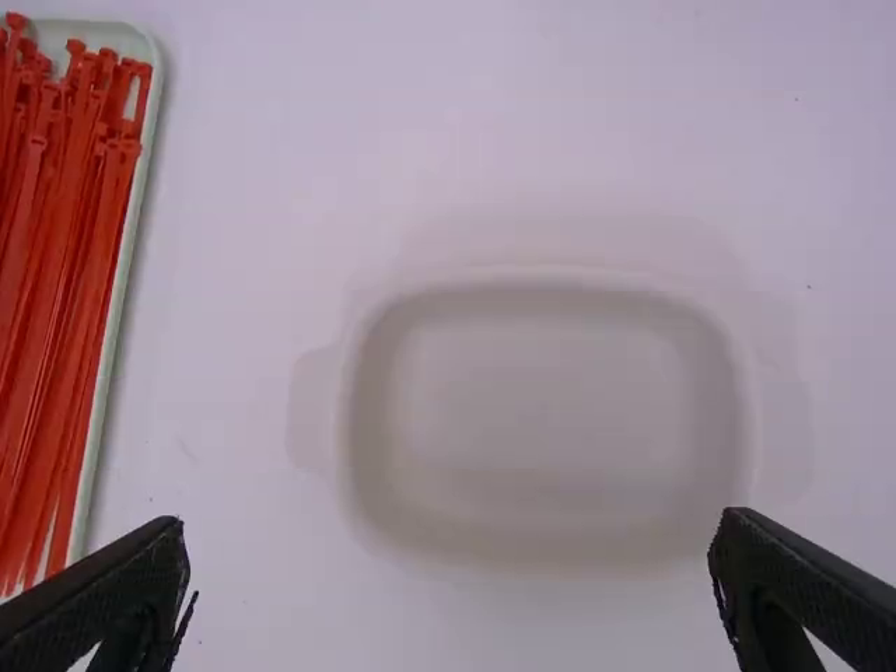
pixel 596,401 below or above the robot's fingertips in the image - Above.
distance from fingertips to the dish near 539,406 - 8.0 inches.
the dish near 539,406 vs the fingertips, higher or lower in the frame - Higher.
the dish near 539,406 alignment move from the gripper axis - Right: 1.8 inches; down: 3.4 inches.
